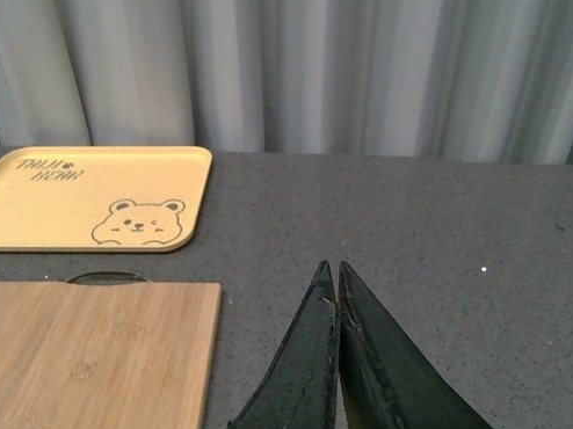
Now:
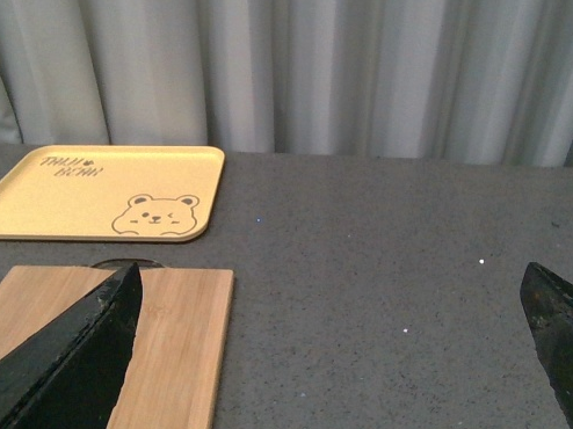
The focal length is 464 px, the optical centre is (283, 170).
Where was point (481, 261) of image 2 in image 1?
[484, 269]
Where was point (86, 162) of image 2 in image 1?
[65, 165]
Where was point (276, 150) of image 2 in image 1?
[266, 149]
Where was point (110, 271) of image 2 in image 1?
[88, 287]
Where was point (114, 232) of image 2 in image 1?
[93, 242]
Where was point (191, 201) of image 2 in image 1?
[177, 206]
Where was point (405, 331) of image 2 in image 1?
hidden
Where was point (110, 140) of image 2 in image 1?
[91, 141]
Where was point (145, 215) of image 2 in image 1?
[127, 222]
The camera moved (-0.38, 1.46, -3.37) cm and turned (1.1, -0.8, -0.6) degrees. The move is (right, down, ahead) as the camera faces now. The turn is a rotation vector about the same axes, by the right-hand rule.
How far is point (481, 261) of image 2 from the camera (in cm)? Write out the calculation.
Same point in image 1: (484, 269)
Lens distortion: small
Corrected for the turn = (484, 269) rotated by (-1.1, 0.8, 0.6) degrees = (492, 281)
Parallax in y = 281 − 261 = 20 px
Pixels from centre = 281 − 170 = 111 px
Depth = (focal length × move down − pixels from centre × move ahead) ÷ parallax = (464 × 1.46 − 111 × (-3.37)) ÷ 20 = (677.44 − (-374.07)) ÷ 20 = 1051.51 ÷ 20 = 52.6 cm
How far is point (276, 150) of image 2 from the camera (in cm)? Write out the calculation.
Same point in image 1: (266, 149)
Lens distortion: small
Corrected for the turn = (266, 149) rotated by (-1.1, 0.8, 0.6) degrees = (273, 158)
Parallax in y = 158 − 150 = 8 px, too small to triangulate
Estimated depth ≈ 77.6 cm
